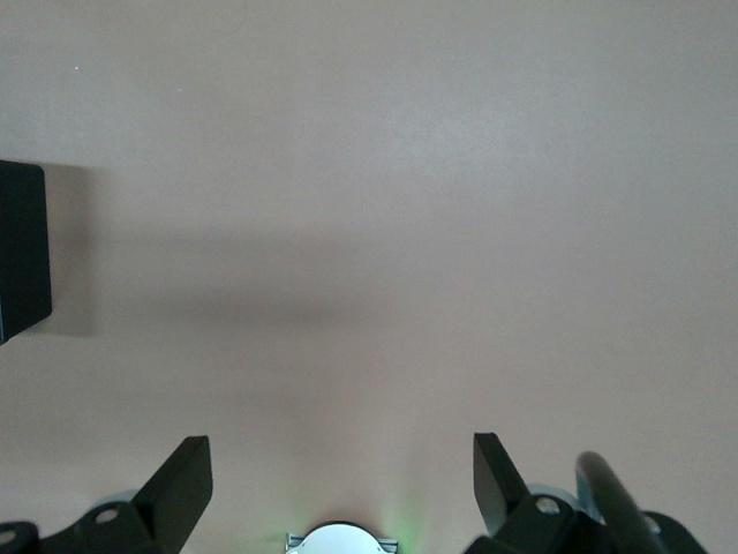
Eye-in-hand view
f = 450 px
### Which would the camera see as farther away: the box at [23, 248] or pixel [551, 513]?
The more distant is the box at [23, 248].

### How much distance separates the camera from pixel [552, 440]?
That's 70.0 centimetres.

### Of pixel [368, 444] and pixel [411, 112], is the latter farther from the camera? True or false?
false

